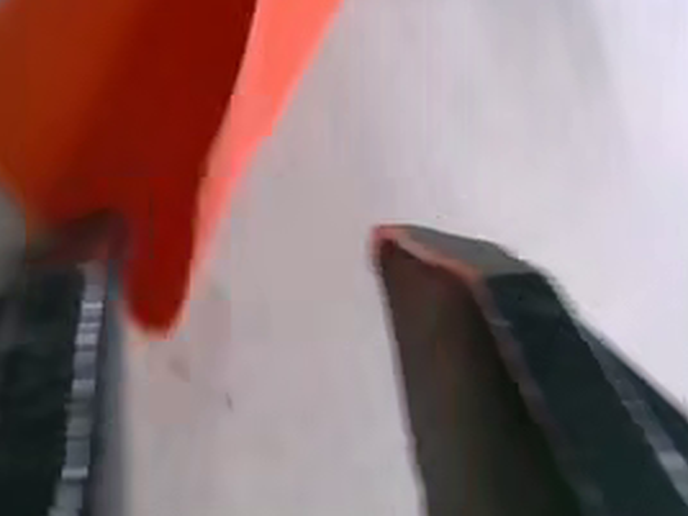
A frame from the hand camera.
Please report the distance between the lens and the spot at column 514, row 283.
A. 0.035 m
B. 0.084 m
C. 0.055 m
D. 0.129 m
B
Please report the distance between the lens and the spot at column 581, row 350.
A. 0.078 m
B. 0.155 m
A
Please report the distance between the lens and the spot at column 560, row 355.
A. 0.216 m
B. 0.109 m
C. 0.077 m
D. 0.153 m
C
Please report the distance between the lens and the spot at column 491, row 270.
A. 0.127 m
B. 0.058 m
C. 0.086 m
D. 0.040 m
C
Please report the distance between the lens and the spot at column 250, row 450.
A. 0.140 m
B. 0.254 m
A
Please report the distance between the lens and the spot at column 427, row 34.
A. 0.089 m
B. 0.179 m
B
